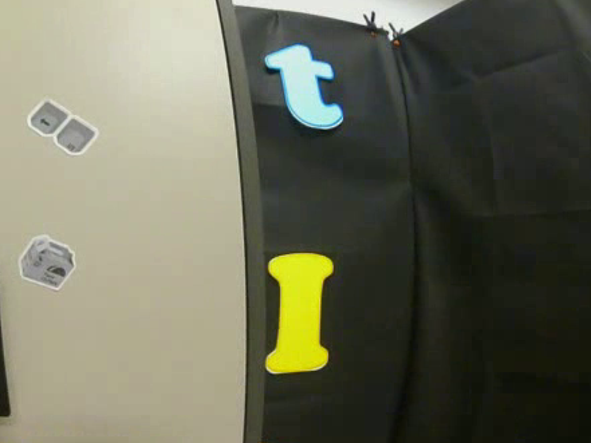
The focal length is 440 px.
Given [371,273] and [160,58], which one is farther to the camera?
[371,273]

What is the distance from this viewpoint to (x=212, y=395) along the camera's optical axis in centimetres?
35.9

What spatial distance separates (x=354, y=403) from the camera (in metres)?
1.165

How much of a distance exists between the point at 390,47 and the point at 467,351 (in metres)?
1.114

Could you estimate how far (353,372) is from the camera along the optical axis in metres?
1.169

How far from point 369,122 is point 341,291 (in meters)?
0.576

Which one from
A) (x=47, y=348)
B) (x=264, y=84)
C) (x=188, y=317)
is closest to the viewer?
(x=47, y=348)

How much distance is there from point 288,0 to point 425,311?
3.939 feet

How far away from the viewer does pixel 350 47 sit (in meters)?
1.356

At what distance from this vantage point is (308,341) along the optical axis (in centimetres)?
112.2

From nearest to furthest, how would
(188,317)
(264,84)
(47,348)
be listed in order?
(47,348), (188,317), (264,84)

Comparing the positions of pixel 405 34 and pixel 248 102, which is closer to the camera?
pixel 248 102

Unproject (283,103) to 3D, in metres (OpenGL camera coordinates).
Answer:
(-0.015, 0.370, -1.174)

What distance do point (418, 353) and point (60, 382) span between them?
1.119m

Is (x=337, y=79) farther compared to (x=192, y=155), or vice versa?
(x=337, y=79)

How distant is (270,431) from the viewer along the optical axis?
3.471 ft

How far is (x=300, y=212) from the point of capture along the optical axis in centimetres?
115.4

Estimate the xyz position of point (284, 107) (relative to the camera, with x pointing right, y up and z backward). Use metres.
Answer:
(-0.012, 0.356, -1.173)

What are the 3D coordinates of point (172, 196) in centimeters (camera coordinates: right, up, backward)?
(-10.6, 2.6, -36.4)

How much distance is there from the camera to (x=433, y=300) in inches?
47.15

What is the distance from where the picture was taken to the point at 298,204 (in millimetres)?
1154

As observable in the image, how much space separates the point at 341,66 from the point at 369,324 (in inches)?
34.73

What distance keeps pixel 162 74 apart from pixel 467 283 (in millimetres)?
986
